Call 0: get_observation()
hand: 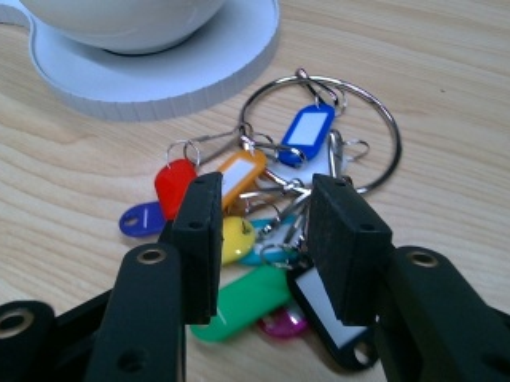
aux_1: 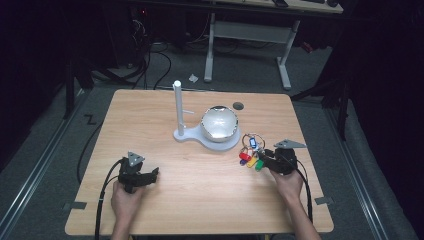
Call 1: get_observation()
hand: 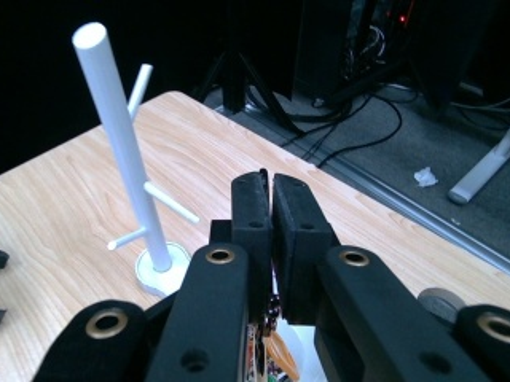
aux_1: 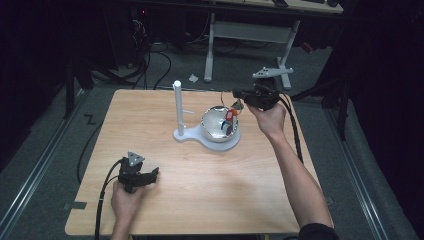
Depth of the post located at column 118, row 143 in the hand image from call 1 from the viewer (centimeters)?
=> 24.5 cm.
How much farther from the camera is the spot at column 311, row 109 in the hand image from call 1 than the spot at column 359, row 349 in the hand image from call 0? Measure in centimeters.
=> 156.5 cm.
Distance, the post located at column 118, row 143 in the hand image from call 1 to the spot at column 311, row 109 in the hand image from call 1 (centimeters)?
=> 154.1 cm.
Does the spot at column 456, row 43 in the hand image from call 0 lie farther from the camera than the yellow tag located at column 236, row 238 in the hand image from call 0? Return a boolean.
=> True
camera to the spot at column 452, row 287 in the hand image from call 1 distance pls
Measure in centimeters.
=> 36.5 cm.
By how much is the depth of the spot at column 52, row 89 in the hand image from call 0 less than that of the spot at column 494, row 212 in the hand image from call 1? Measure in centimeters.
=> 106.1 cm.
